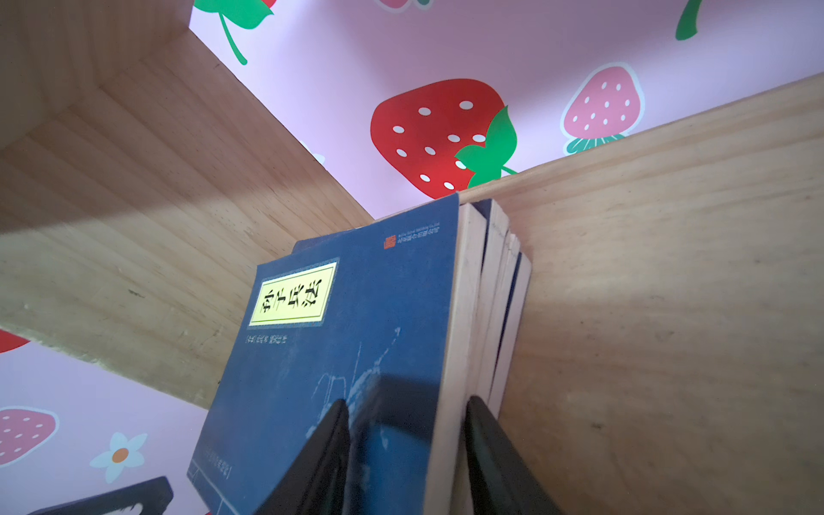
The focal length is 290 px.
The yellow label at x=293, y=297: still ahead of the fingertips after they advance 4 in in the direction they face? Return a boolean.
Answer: false
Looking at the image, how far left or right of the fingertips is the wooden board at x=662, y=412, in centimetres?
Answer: 7.4 to the right
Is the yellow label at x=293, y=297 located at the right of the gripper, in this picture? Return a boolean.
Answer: false
